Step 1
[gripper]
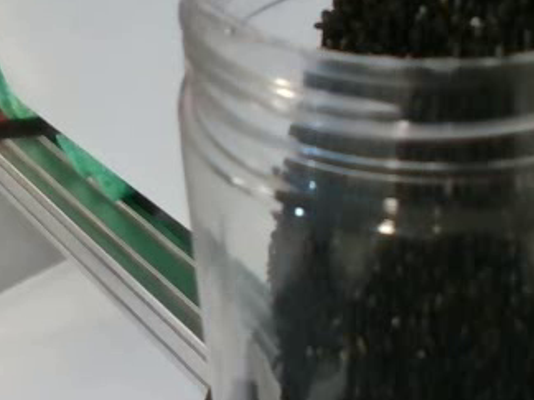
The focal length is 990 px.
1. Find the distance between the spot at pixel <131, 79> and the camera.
The estimated depth of the spot at pixel <131, 79> from the camera is 58.4 cm.
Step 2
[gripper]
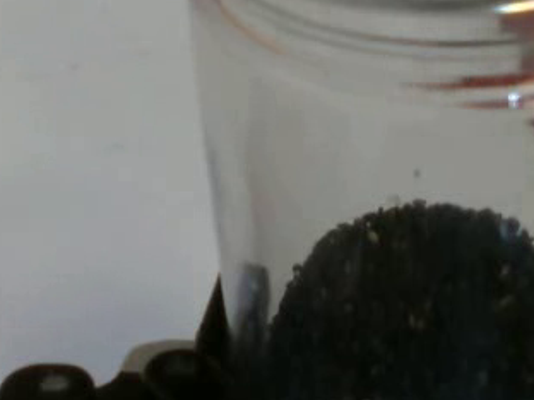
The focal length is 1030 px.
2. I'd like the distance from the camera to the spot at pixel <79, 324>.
From the viewpoint of this photo, the spot at pixel <79, 324> is 32.4 cm away.
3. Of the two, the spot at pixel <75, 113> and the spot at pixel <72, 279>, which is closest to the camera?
Between the spot at pixel <75, 113> and the spot at pixel <72, 279>, the one more in the foreground is the spot at pixel <72, 279>.
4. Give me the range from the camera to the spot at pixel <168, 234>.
The distance from the camera to the spot at pixel <168, 234> is 35.3 cm.
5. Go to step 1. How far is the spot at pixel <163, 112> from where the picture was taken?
Seen from the camera, the spot at pixel <163, 112> lies at a depth of 56.6 cm.
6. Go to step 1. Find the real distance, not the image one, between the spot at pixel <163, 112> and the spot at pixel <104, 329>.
A straight line from the spot at pixel <163, 112> to the spot at pixel <104, 329> would be 32.1 cm long.
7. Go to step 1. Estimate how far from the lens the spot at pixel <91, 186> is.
The camera is separated from the spot at pixel <91, 186> by 89.3 cm.
